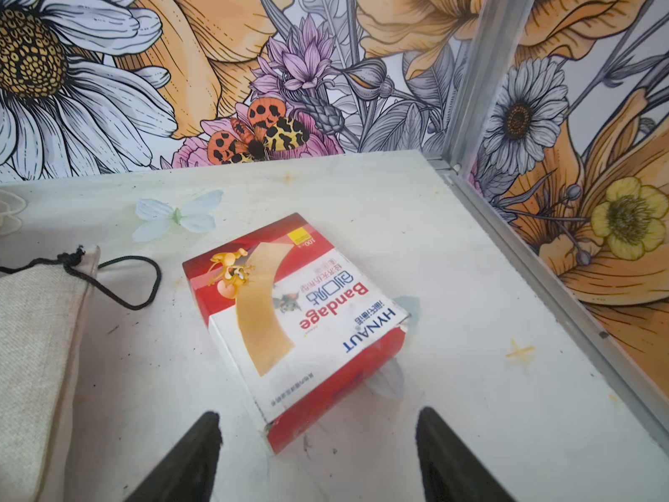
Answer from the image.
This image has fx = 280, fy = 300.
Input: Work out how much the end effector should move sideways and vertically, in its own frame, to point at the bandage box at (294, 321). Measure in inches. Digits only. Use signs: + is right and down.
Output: (-0.6, 0.9)
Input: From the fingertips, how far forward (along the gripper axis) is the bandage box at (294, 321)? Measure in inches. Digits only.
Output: 3.2
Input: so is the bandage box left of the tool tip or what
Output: yes
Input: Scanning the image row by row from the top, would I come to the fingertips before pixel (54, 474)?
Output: yes
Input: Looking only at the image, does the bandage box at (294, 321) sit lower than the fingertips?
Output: no
